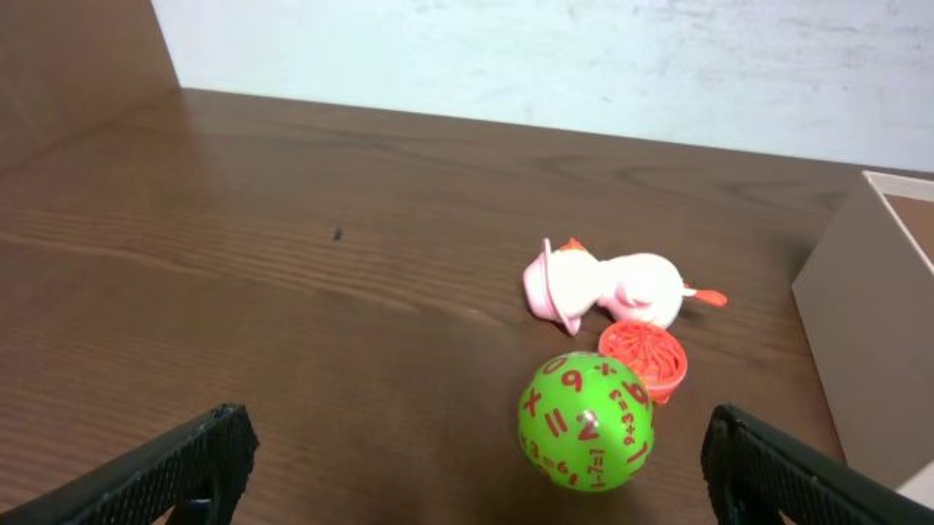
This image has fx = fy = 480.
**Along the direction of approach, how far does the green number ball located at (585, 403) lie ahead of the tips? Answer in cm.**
about 8.9 centimetres

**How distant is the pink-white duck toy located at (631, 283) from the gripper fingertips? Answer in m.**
about 0.231 metres

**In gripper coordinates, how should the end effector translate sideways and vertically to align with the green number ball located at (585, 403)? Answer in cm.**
5.1 centimetres to the right / 7.4 centimetres down

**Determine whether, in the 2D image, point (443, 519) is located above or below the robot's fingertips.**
below

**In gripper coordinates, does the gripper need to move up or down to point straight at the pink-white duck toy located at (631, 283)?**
down

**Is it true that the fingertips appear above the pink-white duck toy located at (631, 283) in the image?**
no

